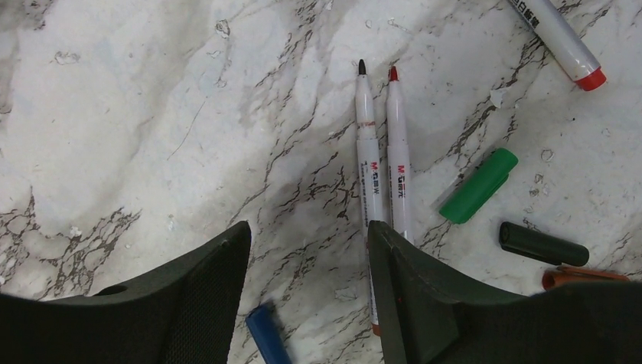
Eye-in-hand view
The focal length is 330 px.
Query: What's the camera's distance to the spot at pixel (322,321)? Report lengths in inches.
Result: 7.0 in
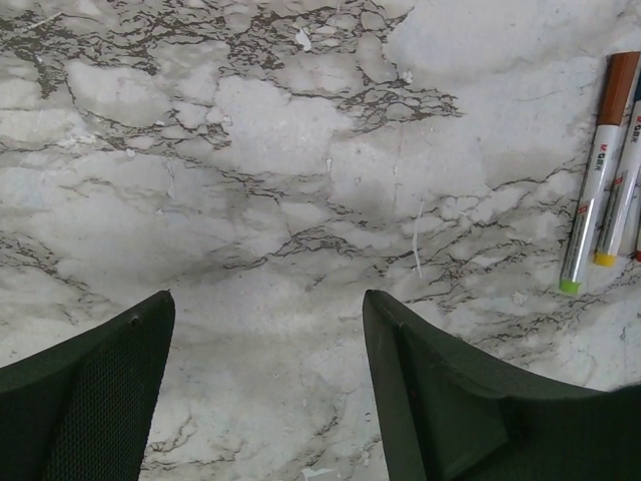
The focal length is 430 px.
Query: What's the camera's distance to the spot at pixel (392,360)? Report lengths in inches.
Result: 4.4 in
